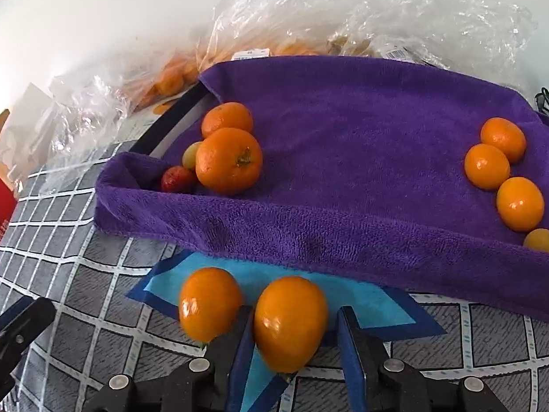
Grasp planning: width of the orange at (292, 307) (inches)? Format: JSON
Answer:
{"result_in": 1.1}
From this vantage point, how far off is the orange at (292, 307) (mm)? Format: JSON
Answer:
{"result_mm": 104}
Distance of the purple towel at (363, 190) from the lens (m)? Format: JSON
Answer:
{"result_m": 0.160}
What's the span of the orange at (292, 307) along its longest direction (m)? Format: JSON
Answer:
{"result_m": 0.042}
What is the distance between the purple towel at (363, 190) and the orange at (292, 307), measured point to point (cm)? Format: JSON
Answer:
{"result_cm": 9.1}
